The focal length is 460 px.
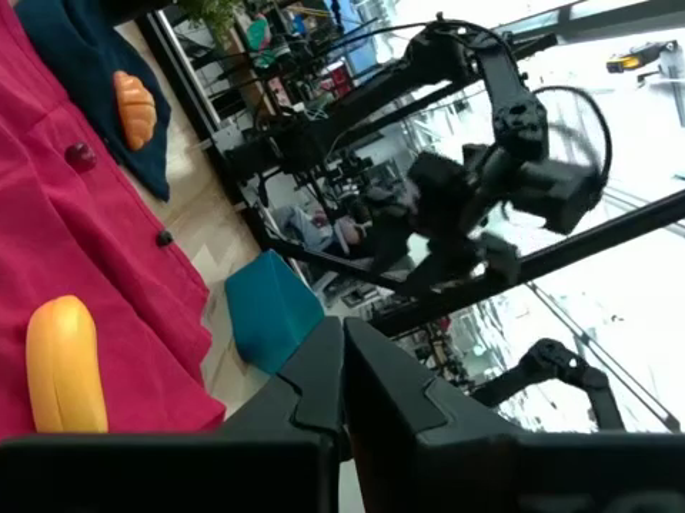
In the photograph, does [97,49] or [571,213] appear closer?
[97,49]

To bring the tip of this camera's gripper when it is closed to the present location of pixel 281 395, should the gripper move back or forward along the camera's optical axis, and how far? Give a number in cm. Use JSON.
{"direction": "back", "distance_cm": 4.3}

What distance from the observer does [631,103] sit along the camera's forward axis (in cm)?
340.8

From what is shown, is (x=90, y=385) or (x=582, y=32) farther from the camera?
(x=582, y=32)

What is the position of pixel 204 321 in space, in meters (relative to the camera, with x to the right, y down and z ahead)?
(-0.140, 0.066, 0.460)

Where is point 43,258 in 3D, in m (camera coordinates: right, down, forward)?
(-0.183, 0.001, 0.268)

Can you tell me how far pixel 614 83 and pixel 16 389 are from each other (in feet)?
13.316

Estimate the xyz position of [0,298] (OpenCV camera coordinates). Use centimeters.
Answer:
(-18.1, 2.2, 23.0)

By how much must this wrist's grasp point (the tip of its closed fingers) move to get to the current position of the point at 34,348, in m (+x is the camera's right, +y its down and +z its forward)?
(-0.157, 0.027, 0.111)

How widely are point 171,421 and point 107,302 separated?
0.320ft

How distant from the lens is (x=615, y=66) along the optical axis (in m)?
3.257

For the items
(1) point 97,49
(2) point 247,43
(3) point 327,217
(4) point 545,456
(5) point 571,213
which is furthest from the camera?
(2) point 247,43

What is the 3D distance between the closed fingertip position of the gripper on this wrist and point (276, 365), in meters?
0.445

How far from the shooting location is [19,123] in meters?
0.299

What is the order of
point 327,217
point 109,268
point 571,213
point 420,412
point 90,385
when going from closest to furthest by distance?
point 420,412, point 90,385, point 109,268, point 571,213, point 327,217

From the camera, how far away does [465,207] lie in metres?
0.533

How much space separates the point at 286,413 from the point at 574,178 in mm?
535

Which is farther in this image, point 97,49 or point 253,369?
point 253,369

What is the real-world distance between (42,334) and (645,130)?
3955mm

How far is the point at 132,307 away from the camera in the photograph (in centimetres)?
32.9

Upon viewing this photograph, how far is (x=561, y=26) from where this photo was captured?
275.1cm

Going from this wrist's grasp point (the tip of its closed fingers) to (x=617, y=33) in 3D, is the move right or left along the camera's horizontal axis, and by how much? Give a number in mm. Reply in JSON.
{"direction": "right", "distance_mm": 1412}

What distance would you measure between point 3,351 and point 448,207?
446 millimetres

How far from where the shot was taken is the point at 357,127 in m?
0.772

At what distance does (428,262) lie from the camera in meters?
0.531

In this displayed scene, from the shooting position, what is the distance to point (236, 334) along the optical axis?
0.514 meters

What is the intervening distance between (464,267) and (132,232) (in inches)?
13.43
